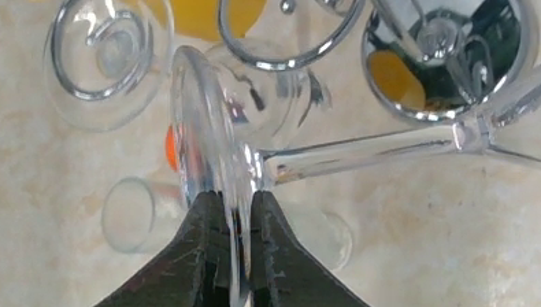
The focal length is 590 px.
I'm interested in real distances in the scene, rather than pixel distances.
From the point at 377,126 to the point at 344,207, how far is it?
79 millimetres

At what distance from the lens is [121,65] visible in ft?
0.797

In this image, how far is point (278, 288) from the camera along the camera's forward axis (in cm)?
8.7

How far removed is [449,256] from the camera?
490 millimetres

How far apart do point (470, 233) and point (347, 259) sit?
0.110 metres

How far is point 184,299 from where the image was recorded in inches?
3.24

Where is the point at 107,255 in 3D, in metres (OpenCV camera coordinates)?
(-0.192, 0.119, 0.699)

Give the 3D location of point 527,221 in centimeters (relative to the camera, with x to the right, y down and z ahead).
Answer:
(19.8, 5.2, 46.2)

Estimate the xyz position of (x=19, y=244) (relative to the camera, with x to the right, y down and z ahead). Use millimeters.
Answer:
(-336, 121, 790)

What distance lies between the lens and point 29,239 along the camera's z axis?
779mm

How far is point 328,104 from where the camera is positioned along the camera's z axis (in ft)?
1.861

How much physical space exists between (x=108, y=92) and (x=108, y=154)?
0.500 meters

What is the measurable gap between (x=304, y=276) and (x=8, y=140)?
2.746 ft

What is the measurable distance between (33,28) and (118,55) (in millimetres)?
680

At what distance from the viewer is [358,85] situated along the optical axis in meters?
0.554

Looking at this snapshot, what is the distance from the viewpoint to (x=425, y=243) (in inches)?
19.76

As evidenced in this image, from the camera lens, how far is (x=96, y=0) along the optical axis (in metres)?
0.246

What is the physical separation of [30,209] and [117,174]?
6.46 inches
